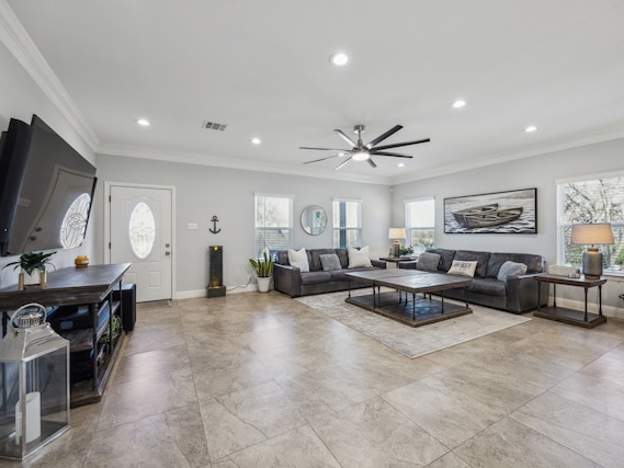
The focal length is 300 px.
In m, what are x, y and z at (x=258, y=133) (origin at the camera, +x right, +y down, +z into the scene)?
(-0.79, -1.50, 4.45)

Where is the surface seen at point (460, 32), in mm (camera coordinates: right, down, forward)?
(1105, -1502, 2195)

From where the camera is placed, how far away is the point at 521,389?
2.28m

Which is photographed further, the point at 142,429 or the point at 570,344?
the point at 570,344

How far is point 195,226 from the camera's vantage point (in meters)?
5.70

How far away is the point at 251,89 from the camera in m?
3.11

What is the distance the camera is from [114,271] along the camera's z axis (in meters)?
2.94

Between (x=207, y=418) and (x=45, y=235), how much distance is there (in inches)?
80.0

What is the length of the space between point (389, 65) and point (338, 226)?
4.81 metres

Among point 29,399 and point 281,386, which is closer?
point 29,399

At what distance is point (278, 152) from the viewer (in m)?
5.50

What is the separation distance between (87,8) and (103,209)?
3766mm

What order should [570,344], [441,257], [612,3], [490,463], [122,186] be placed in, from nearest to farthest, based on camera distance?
[490,463], [612,3], [570,344], [122,186], [441,257]

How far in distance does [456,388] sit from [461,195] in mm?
4796

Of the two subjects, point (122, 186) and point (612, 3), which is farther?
point (122, 186)

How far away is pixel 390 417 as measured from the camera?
1979mm

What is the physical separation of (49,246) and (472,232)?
6.45 metres

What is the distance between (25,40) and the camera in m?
2.32

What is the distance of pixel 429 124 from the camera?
13.3 feet

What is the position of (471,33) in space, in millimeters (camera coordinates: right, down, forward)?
(1191, -1500, 2201)

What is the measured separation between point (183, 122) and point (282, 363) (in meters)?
3.31

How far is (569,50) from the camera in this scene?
239 centimetres

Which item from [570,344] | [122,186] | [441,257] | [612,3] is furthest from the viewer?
[441,257]
